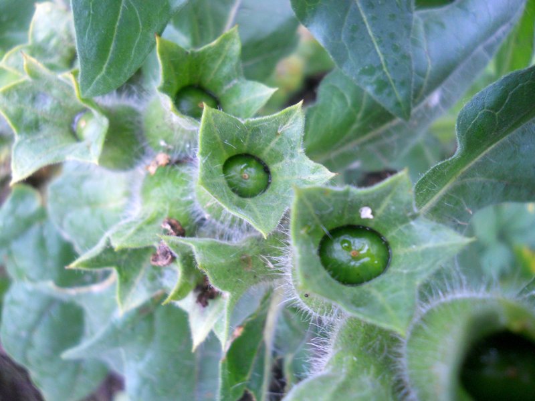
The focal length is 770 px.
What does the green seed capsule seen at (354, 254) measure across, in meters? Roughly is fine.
0.01 meters.
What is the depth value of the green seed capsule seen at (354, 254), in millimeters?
109 millimeters.
